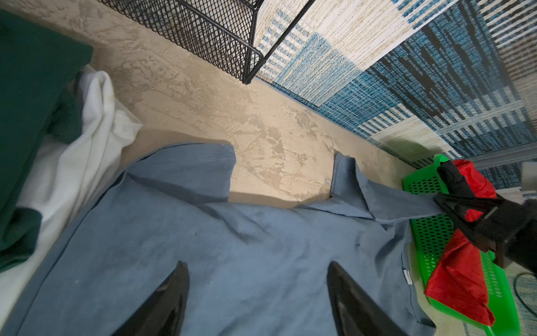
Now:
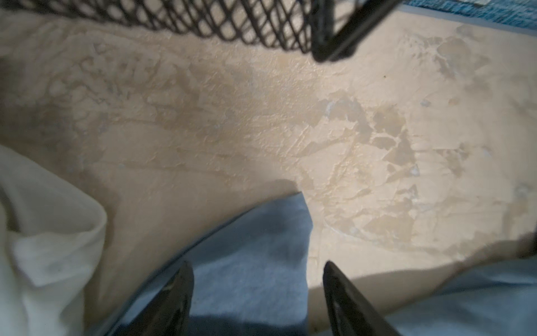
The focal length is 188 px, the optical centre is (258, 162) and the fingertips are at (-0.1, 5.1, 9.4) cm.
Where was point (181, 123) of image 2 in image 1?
[182, 101]
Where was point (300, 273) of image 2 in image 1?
[227, 178]
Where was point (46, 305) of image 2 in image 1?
[116, 142]
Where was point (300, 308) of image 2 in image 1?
[225, 193]
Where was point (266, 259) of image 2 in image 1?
[213, 167]
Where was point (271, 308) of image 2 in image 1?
[211, 190]
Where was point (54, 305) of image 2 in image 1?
[119, 144]
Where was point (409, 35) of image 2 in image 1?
[285, 104]
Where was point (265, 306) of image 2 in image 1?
[208, 188]
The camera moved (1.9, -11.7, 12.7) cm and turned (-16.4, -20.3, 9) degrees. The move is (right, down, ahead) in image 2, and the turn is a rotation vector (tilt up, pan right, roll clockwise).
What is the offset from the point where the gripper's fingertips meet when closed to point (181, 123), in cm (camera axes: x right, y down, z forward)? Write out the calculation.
Same point in image 1: (182, 101)
Lens distortion: small
With the camera's turn undone = (182, 101) rotated by (16.4, 20.3, -9) degrees = (234, 51)
Disparity in y = 51 − 123 = -72 px
Pixels from centre = 51 − 162 = -111 px
Depth = (focal length × move down − pixels from centre × move ahead) / disparity = (188 × (-11.7) − (-111) × 12.7) / (-72) = (-2199.6 − (-1409.7)) / (-72) = -789.9 / (-72) = 11.0 cm
Right of the camera ≈ -4.5 cm
Down from the camera ≈ -2.1 cm
Offset = (right, down, depth) − fingertips = (-4.5, -2.1, 11.0) − (-0.1, 5.1, 9.4) = (-4.4, -7.2, 1.6) cm
Would closing now pinch that exact spot? no
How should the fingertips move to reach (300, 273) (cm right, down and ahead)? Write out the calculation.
Same point in image 1: (227, 178)
Lens distortion: small
With the camera's turn undone = (227, 178) rotated by (16.4, 20.3, -9) degrees = (293, 123)
Disparity in y = 123 − 273 = -150 px
Pixels from centre = 123 − 162 = -39 px
Depth = (focal length × move down − pixels from centre × move ahead) / disparity = (188 × (-11.7) − (-39) × 12.7) / (-150) = (-2199.6 − (-495.3)) / (-150) = -1704.3 / (-150) = 11.4 cm
Right of the camera ≈ 2.6 cm
Down from the camera ≈ 6.3 cm
Offset = (right, down, depth) − fingertips = (2.6, 6.3, 11.4) − (-0.1, 5.1, 9.4) = (2.7, 1.2, 2.0) cm
Would closing now pinch that exact spot? no
